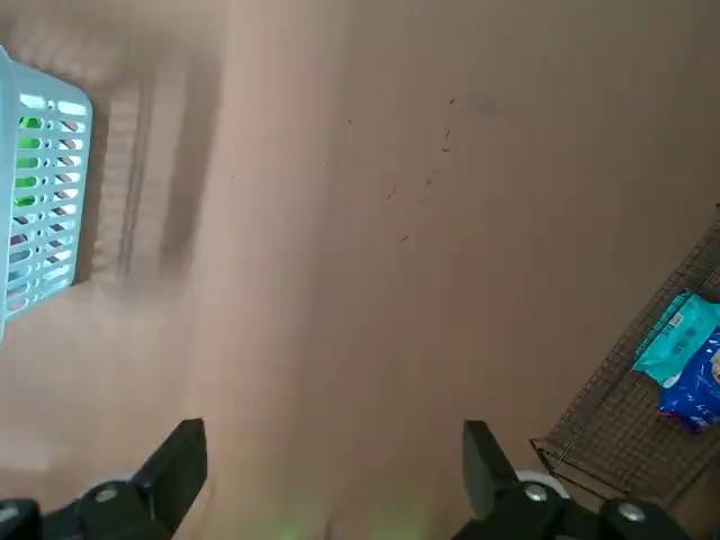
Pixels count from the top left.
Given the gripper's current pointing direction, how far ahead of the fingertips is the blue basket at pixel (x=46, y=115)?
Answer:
Still 28.2 centimetres.
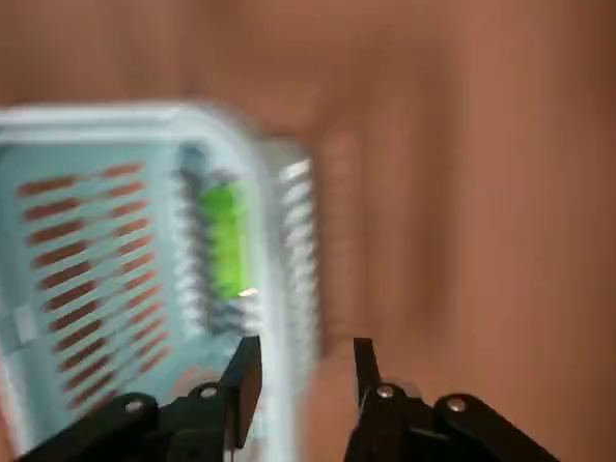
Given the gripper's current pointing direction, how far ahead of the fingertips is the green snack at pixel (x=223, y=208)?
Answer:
Still 24.0 centimetres.
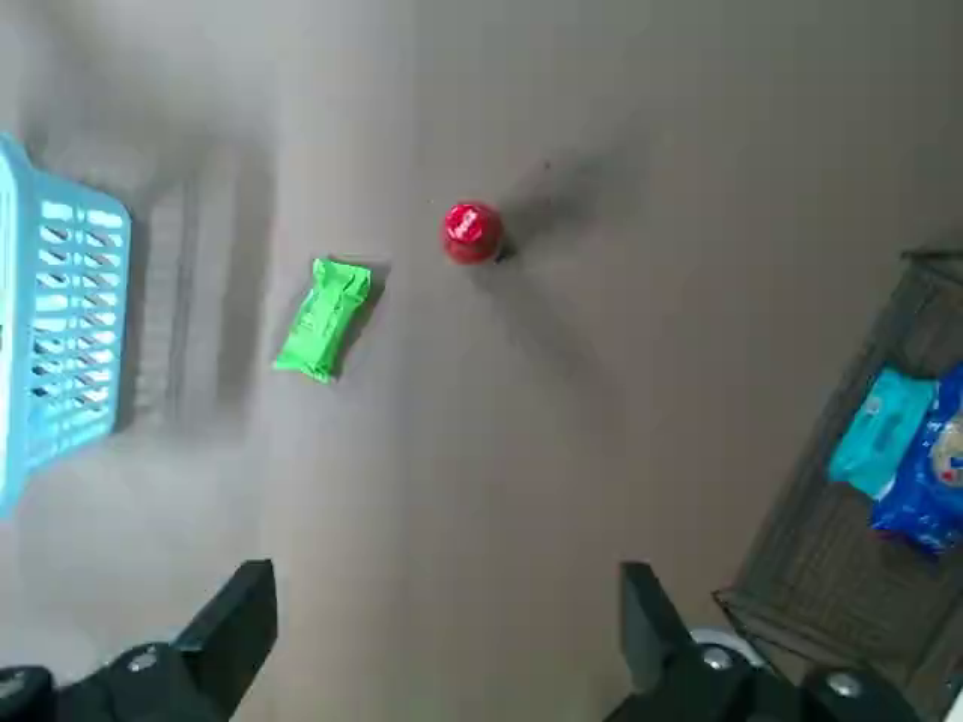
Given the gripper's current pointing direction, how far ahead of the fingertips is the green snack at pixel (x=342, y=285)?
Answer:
Still 42.0 centimetres.
